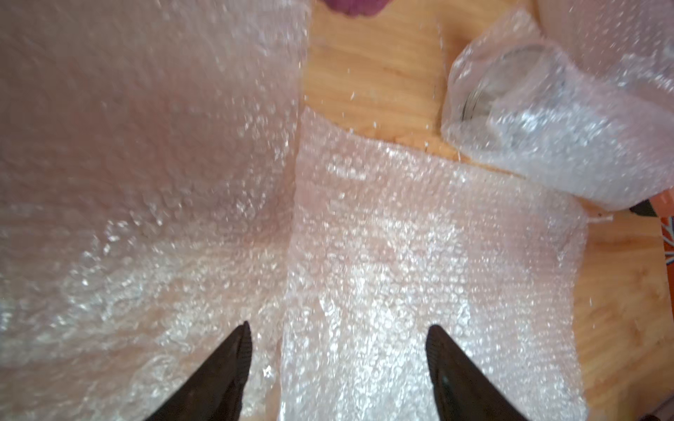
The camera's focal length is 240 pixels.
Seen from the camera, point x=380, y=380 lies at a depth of 20.7 cm.
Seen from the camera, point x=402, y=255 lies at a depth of 22.6 cm.
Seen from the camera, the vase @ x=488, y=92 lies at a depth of 22.1 cm.
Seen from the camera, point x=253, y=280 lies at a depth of 17.5 cm.
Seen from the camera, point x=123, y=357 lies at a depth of 14.5 cm.
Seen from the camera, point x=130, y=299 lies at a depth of 14.8 cm.
